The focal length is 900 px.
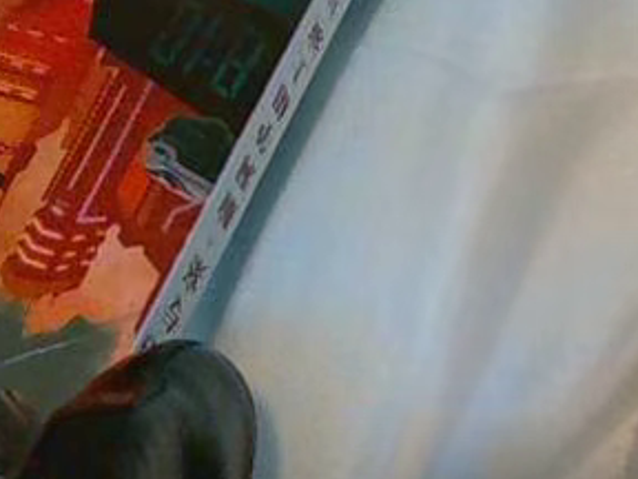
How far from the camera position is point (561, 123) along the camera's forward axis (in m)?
0.12

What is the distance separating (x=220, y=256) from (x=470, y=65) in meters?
0.04

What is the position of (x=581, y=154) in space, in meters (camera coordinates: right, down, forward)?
(0.033, -0.011, 0.113)

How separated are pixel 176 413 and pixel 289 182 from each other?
0.130 feet

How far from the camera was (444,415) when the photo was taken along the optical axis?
103mm

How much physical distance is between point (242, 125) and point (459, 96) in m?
0.03

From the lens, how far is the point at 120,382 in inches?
3.66

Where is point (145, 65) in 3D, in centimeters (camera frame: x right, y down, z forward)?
(-2.2, -2.2, 12.1)

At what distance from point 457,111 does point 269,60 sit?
0.083 feet

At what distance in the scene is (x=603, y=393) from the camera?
0.333ft

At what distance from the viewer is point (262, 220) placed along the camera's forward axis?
11.8 centimetres

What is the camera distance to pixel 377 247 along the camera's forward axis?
0.11 m

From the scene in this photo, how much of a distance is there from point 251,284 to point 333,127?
0.02 meters

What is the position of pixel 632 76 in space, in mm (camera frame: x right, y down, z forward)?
(41, -21, 117)

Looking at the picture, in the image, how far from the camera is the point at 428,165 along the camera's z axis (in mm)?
117

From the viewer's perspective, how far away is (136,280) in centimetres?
10.8

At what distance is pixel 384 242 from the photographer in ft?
0.37
